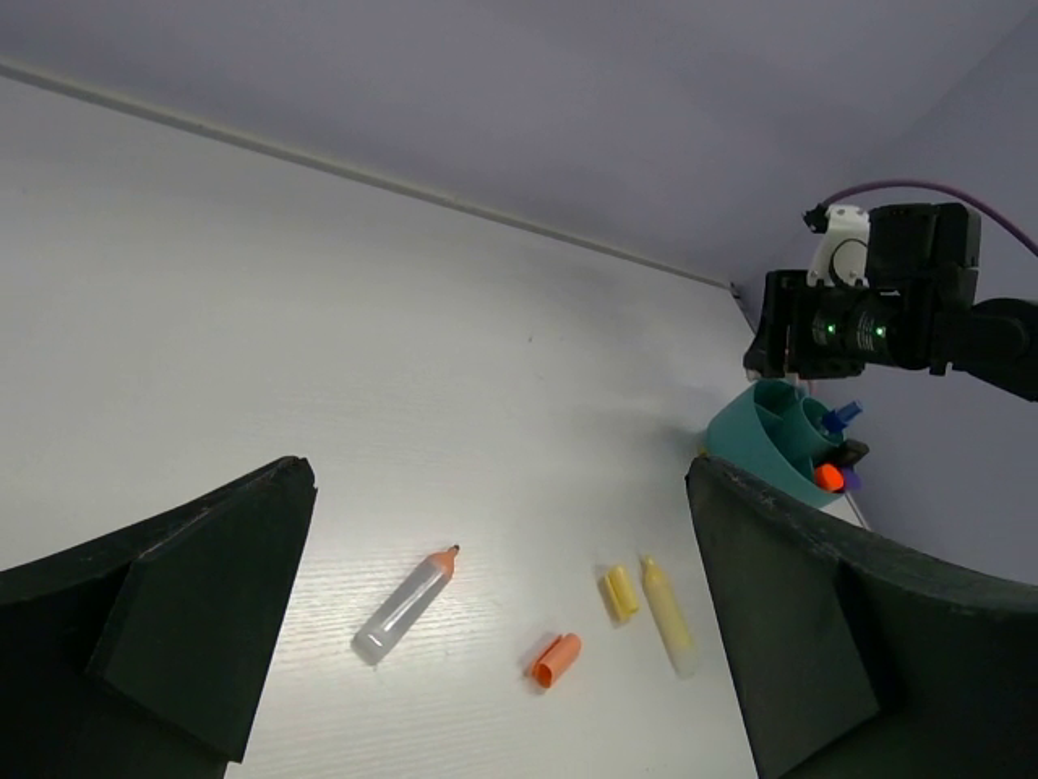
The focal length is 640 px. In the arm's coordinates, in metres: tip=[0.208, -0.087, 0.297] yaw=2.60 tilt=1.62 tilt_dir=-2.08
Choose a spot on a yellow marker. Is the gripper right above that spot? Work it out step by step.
Yellow marker: at (683, 653)
Spot straight below the gripper: (246, 748)
Error right in the picture ≈ 0.321 m
Error up in the picture ≈ 0.108 m
Picture right, in the arm's axes = (cos(yaw), sin(yaw)) = (cos(2.60), sin(2.60)) = (-0.857, 0.516)
Picture up, in the arm's axes = (-sin(yaw), cos(yaw)) = (-0.516, -0.857)
Move = error right × picture right + error up × picture up = 0.321 × (-0.857, 0.516) + 0.108 × (-0.516, -0.857) = (-0.331, 0.073) m
Goal = tip + move = (0.208, -0.087) + (-0.331, 0.073) = (-0.123, -0.014) m
Distance to move = √((-0.331)² + 0.073²) = 0.339 m
Lined up (within 0.02 m)? 0.339 ≥ 0.02, so no
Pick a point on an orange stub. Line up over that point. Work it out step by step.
Orange stub: at (549, 666)
Spot straight below the gripper: (246, 748)
Error right in the picture ≈ 0.181 m
Error up in the picture ≈ 0.070 m
Picture right, in the arm's axes = (cos(yaw), sin(yaw)) = (cos(2.60), sin(2.60)) = (-0.857, 0.516)
Picture up, in the arm's axes = (-sin(yaw), cos(yaw)) = (-0.516, -0.857)
Move = error right × picture right + error up × picture up = 0.181 × (-0.857, 0.516) + 0.070 × (-0.516, -0.857) = (-0.191, 0.033) m
Goal = tip + move = (0.208, -0.087) + (-0.191, 0.033) = (0.017, -0.054) m
Distance to move = √((-0.191)² + 0.033²) = 0.194 m
Lined up before the move (within 0.02 m)? 0.194 ≥ 0.02, so no
